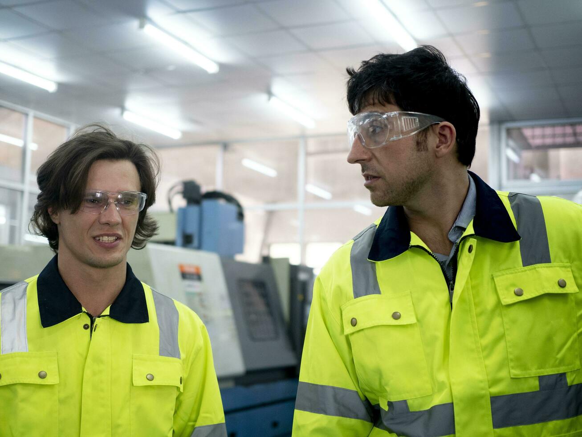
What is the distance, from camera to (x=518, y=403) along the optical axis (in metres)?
1.45

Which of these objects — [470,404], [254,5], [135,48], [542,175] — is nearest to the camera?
[470,404]

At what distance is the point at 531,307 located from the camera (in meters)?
1.51

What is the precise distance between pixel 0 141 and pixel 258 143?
12.8ft

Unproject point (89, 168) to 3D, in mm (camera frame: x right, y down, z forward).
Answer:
(-560, -139, 1727)

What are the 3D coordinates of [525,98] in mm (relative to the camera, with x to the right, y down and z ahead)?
(2955, -1505, 7836)

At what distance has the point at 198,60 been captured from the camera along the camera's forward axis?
6754 mm

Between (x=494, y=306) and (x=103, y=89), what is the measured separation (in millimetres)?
7240

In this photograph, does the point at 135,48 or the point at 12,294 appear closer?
the point at 12,294

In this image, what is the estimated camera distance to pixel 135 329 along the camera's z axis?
1688 mm

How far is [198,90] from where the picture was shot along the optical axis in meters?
7.80

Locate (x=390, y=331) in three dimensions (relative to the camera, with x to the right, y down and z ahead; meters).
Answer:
(0.25, 0.28, 1.54)

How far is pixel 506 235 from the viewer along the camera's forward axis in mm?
1545

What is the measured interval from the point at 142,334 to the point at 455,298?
0.83 m

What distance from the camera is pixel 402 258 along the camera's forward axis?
63.6 inches

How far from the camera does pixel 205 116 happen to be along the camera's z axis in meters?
8.99

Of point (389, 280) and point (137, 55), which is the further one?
point (137, 55)

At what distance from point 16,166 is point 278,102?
3.80 meters

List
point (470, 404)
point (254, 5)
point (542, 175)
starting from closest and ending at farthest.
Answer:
1. point (470, 404)
2. point (254, 5)
3. point (542, 175)

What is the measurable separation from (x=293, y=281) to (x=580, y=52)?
14.1 ft

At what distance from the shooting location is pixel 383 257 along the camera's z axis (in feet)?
5.30

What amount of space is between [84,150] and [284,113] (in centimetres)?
722
